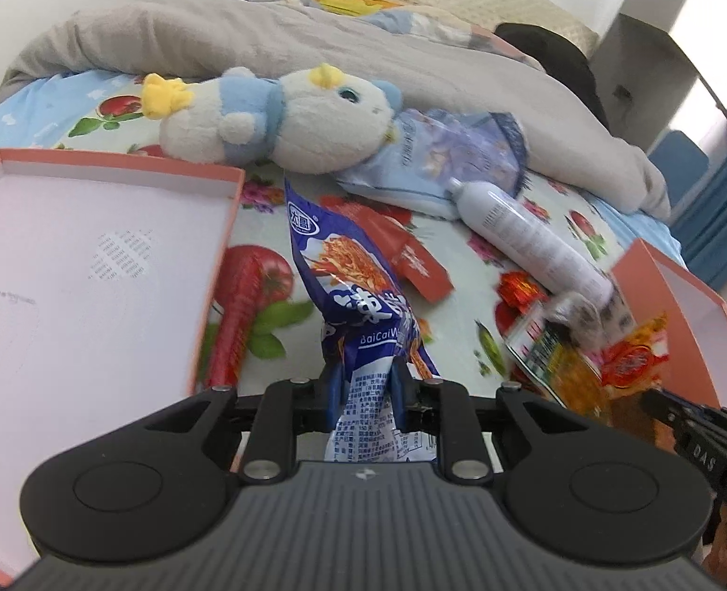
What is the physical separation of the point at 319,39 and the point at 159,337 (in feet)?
1.771

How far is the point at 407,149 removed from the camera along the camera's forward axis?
1.163 ft

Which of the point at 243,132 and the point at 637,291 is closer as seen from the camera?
the point at 243,132

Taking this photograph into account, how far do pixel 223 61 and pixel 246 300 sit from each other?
1.346 feet

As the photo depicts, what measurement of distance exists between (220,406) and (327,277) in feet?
0.258

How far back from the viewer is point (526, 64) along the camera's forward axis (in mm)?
725

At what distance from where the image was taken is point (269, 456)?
65 mm

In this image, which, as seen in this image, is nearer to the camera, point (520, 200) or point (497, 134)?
point (497, 134)

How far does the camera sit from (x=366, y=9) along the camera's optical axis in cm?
110.1

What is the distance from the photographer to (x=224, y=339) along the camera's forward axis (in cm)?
20.3

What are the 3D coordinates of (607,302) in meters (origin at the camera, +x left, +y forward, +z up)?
(-0.299, 0.357, -0.011)

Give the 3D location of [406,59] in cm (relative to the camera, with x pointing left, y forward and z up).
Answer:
(-7.8, 53.8, 43.2)

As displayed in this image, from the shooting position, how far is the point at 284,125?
27.9 cm

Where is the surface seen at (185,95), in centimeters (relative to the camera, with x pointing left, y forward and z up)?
(15.9, 24.5, 17.5)

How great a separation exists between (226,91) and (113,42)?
361 millimetres

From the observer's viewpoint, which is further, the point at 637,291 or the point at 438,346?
the point at 637,291

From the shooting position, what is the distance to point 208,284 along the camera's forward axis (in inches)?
9.48

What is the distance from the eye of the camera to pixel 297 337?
24.3cm

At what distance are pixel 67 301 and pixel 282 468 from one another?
0.236 meters

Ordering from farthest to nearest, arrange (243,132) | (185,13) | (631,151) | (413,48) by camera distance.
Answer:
(631,151), (413,48), (185,13), (243,132)

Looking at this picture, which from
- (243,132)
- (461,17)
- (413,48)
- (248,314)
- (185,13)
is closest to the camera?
(248,314)

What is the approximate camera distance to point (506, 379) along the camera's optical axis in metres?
0.280

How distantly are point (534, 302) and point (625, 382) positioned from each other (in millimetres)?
128
